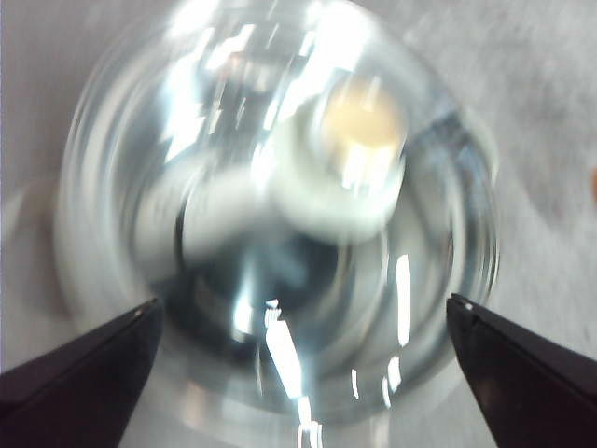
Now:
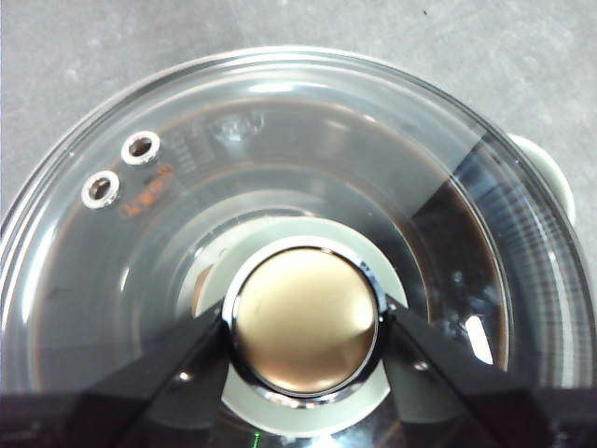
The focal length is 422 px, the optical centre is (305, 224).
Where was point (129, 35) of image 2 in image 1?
out of view
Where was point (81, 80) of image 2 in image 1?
[99, 21]
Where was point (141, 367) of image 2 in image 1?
on the gripper
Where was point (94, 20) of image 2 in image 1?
out of view
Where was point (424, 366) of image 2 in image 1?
on the gripper
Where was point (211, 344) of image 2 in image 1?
on the gripper
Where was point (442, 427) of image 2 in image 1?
on the gripper
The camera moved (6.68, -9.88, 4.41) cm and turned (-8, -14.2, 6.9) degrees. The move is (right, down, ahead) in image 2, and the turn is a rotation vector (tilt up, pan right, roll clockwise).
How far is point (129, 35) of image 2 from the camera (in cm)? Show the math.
In image 1: out of view, so can't triangulate
Depth by eye ≈ 34.3 cm
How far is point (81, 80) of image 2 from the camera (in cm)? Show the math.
In image 1: (99, 21)
Lens distortion: small
Corrected for the turn = (99, 21) rotated by (8, 14.2, -6.9) degrees = (182, -13)
Parallax in x = 182 − 81 = 101 px
Pixels from centre = 182 − 305 = -123 px
Depth = (focal length × move right − pixels from centre × move ahead) / parallax = (422 × 6.68 − (-123) × 4.41) / 101 = (2818.96 − (-542.43)) / 101 = 3361.39 / 101 = 33.3 cm
